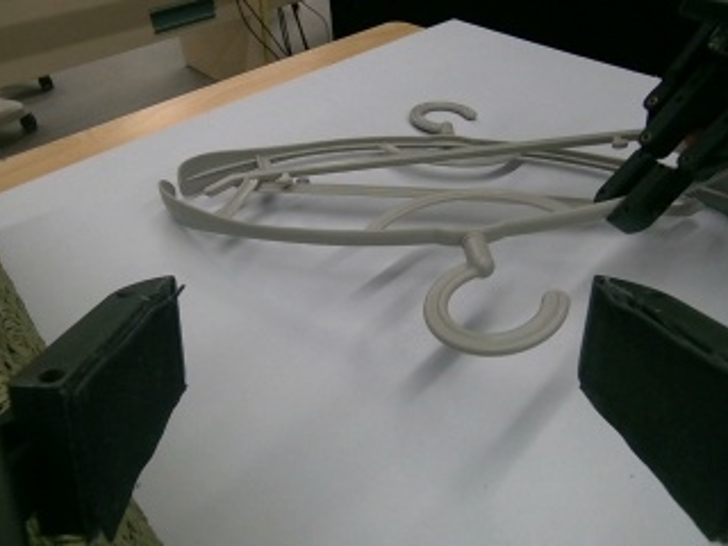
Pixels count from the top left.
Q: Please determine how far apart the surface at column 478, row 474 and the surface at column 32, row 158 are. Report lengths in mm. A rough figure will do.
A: 456
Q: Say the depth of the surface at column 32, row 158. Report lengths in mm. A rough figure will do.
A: 432
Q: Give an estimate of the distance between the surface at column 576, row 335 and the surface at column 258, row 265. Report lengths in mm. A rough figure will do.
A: 198
